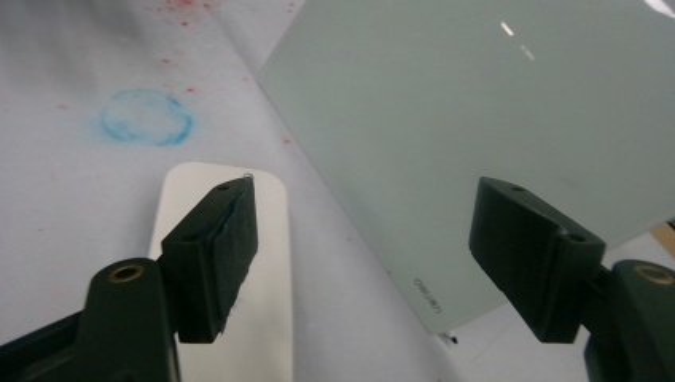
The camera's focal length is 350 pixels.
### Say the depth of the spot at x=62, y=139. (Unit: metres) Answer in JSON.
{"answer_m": 0.181}

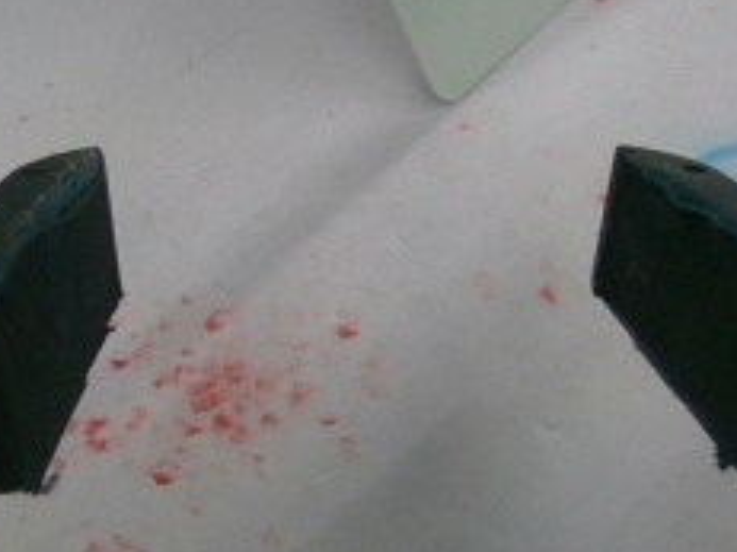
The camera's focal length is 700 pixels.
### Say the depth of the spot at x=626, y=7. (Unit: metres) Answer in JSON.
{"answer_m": 0.199}

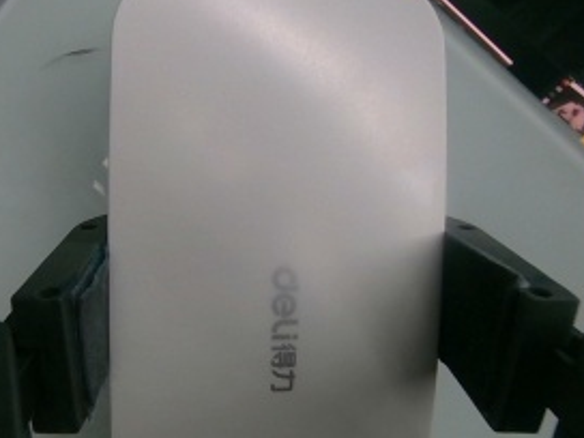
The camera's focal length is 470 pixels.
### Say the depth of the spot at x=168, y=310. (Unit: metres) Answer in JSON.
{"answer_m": 0.083}

